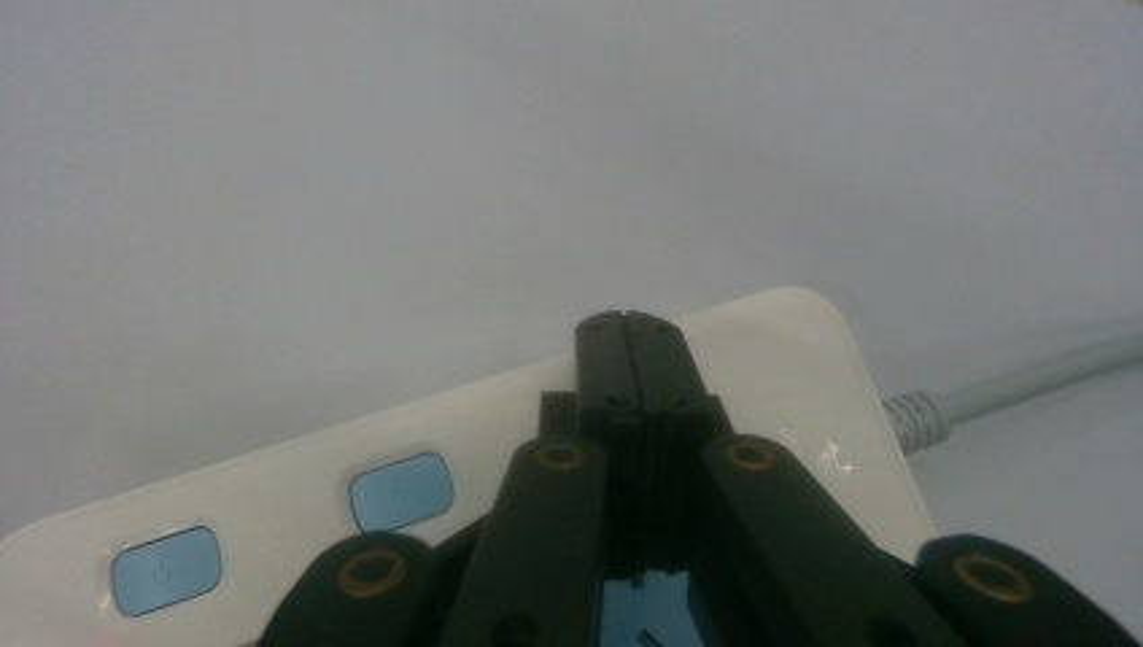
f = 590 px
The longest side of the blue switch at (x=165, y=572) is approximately 1.8 cm.
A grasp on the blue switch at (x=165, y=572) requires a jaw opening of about 1.1 cm.
